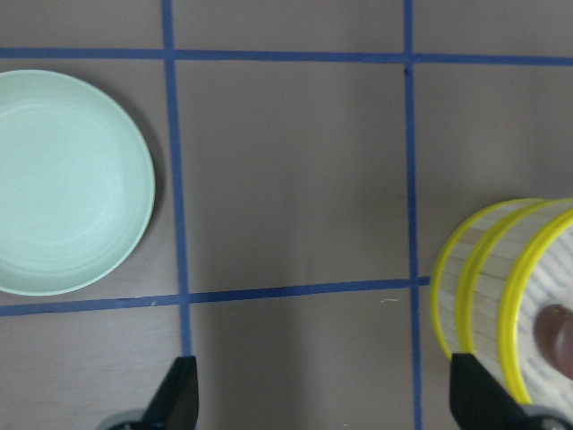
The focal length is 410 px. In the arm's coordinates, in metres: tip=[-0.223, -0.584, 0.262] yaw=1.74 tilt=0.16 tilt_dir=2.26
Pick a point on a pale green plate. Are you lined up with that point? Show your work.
Pale green plate: pixel (78, 181)
Where the gripper would land: (265, 265)
Error right in the picture ≈ -0.177 m
Error up in the picture ≈ 0.086 m
Picture right, in the arm's axes = (cos(yaw), sin(yaw)) = (cos(1.74), sin(1.74)) = (-0.168, 0.986)
Picture up, in the arm's axes = (-sin(yaw), cos(yaw)) = (-0.986, -0.168)
Move = error right · picture right + error up · picture up = -0.177 · (-0.168, 0.986) + 0.086 · (-0.986, -0.168) = (-0.055, -0.189) m
Goal = tip + move = (-0.223, -0.584) + (-0.055, -0.189) = (-0.278, -0.773) m
Length of the move = √((-0.055)² + (-0.189)²) = 0.197 m
Lined up (within 0.02 m)? 0.197 ≥ 0.02, so no
